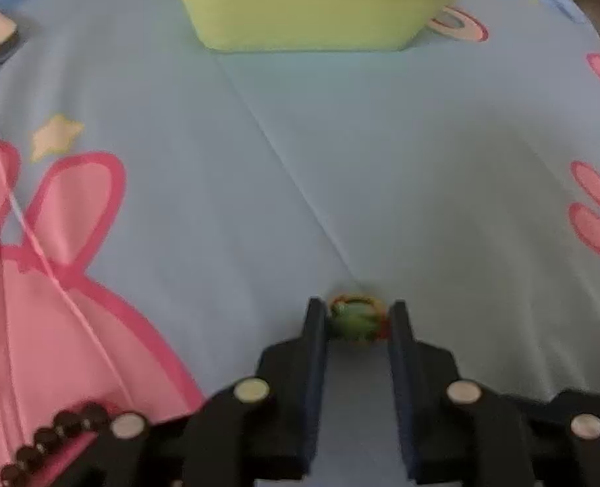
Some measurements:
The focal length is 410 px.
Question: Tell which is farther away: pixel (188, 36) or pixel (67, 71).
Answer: pixel (188, 36)

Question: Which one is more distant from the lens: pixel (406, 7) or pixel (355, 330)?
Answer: pixel (406, 7)

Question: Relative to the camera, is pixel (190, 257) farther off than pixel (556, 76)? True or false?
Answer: false

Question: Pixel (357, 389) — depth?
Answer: 4.7 inches

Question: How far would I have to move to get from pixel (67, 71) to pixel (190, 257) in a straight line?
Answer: 5.4 inches

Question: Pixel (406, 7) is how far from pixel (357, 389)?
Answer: 7.5 inches

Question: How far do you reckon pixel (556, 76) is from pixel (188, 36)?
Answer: 10.7 inches

